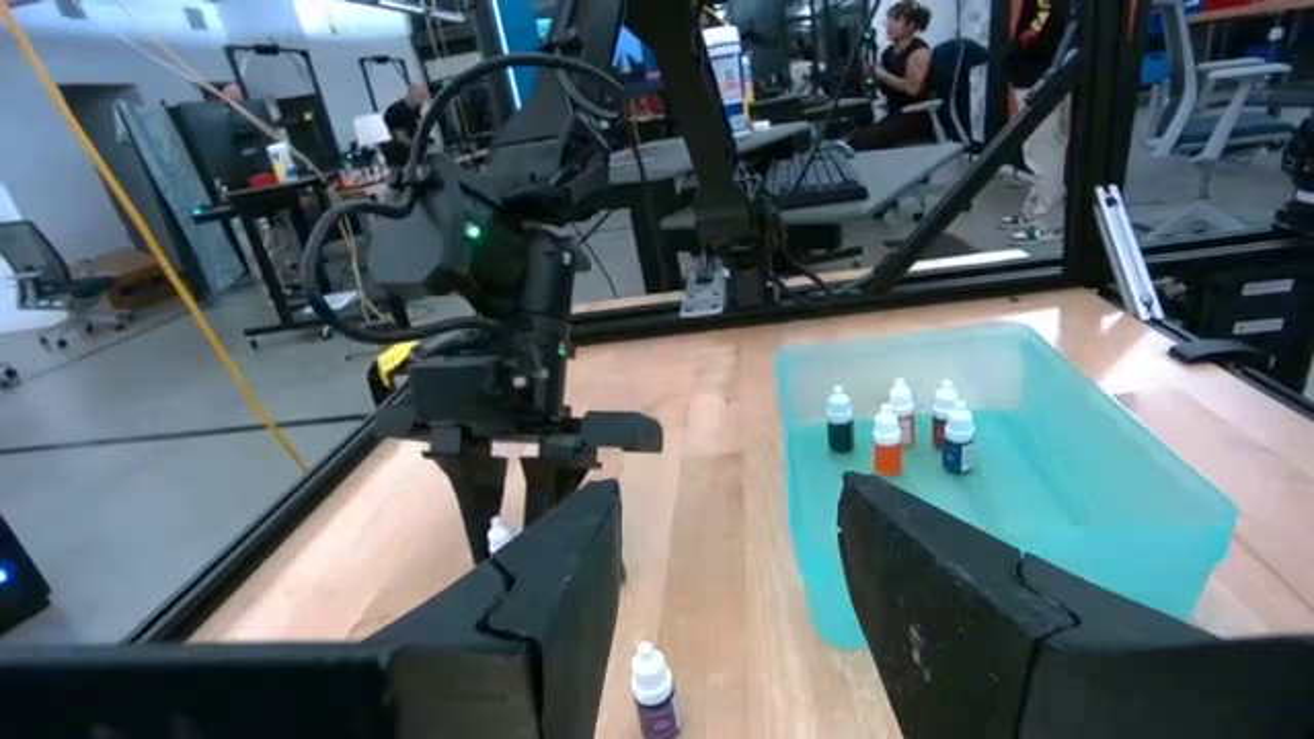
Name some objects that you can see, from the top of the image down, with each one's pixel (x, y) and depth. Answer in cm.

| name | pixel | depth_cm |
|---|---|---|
| office chair | [1204, 118] | 297.1 |
| standing desk | [887, 175] | 112.6 |
| black keyboard | [830, 177] | 105.3 |
| office chair | [44, 278] | 460.4 |
| cardboard box | [140, 284] | 502.2 |
| teal plastic bin | [1066, 477] | 40.8 |
| standing desk | [713, 579] | 38.6 |

